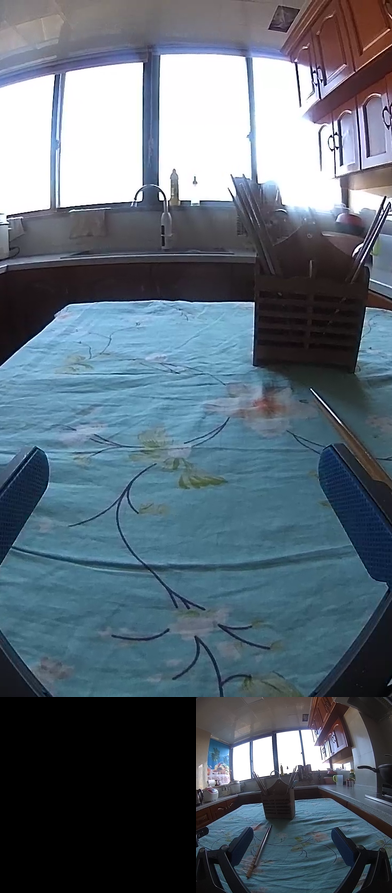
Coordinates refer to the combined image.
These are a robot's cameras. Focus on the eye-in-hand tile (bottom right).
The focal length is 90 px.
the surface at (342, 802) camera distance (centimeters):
59.4
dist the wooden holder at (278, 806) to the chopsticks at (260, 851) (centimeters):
23.6
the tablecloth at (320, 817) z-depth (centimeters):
38.8
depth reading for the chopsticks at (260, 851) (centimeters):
20.2
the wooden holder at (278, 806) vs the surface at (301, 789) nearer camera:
wooden holder at (278, 806)
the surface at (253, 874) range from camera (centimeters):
12.5
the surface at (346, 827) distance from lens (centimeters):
27.5
